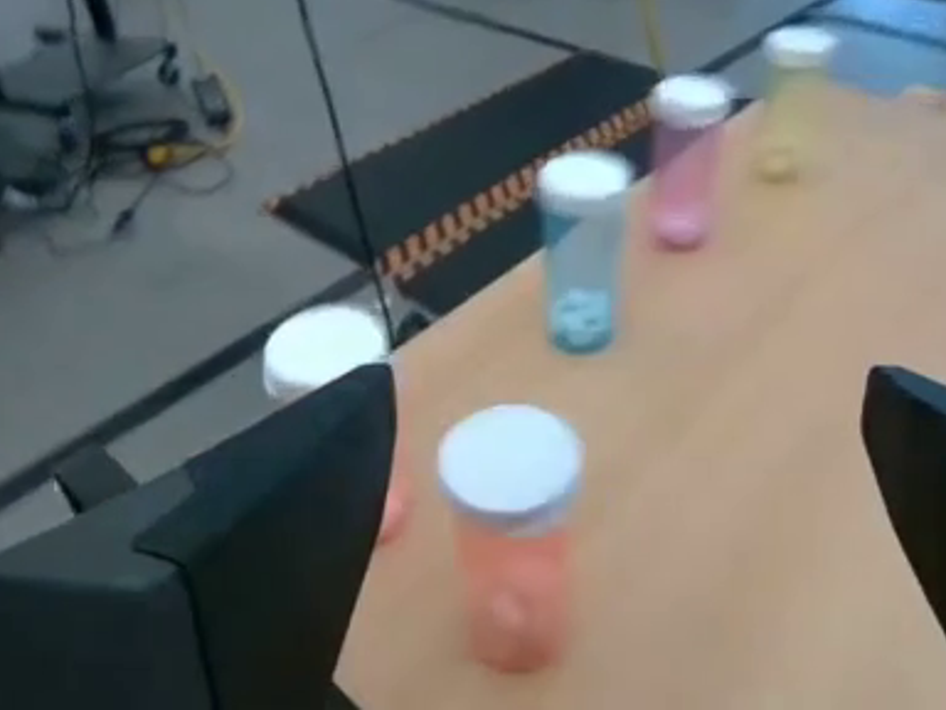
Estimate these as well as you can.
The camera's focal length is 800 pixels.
How wide does the pink bottle at (691, 97) measure?
Answer:
2.3 cm
Tell which is farther away: the pink bottle at (691, 97) or the white cap at (511, 452).
Answer:
the pink bottle
What's the grasp width for the white cap at (511, 452)?
Answer:
2.6 cm
Guess the length of the pink bottle at (691, 97).
Answer:
6.4 cm
